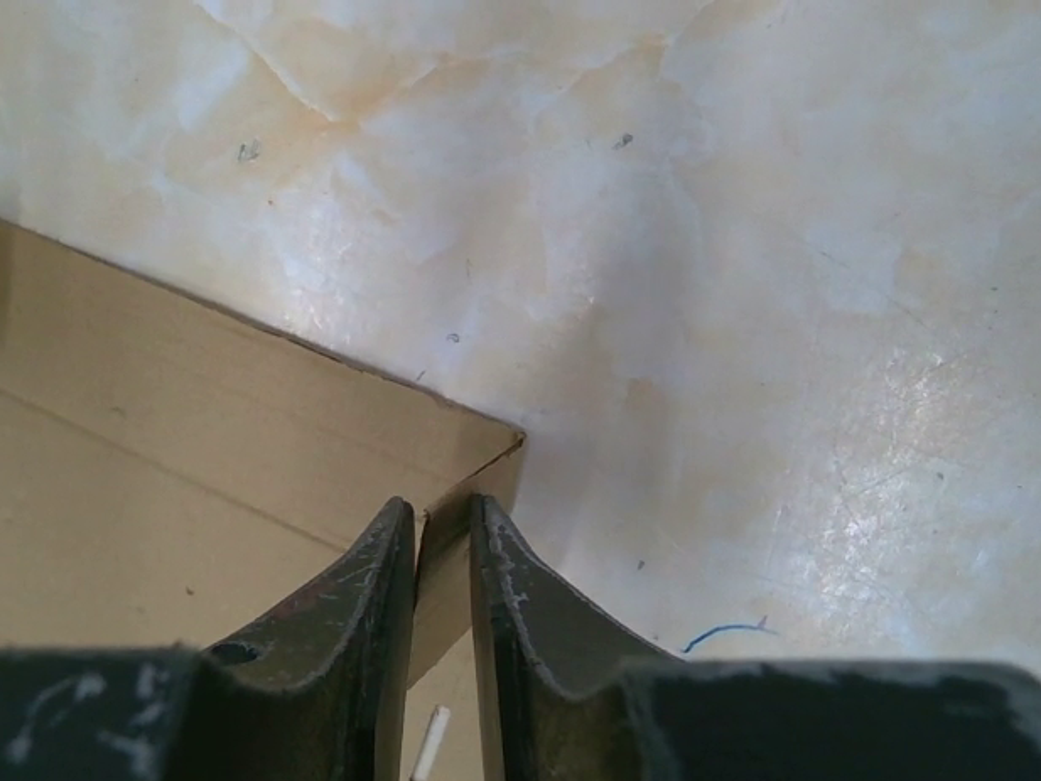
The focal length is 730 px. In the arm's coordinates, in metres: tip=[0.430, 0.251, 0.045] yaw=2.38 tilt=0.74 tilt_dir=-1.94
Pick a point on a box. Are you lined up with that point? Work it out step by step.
Box: at (102, 464)
Going straight down, the gripper lands at: (447, 506)
Error right in the picture ≈ -0.112 m
Error up in the picture ≈ -0.007 m (measured parallel to the ground, though from here the point appears above the landing spot)
Picture right, in the arm's axes = (cos(yaw), sin(yaw)) = (cos(2.38), sin(2.38)) = (-0.724, 0.690)
Picture up, in the arm's axes = (-sin(yaw), cos(yaw)) = (-0.690, -0.724)
Move = error right × picture right + error up × picture up = -0.112 × (-0.724, 0.690) + (-0.007) × (-0.690, -0.724) = (0.086, -0.072) m
New position = tip + move = (0.430, 0.251) + (0.086, -0.072) = (0.516, 0.179) m
Distance to move = √(0.086² + (-0.072)²) = 0.112 m
Lined up (within 0.02 m)? 0.112 ≥ 0.02, so no
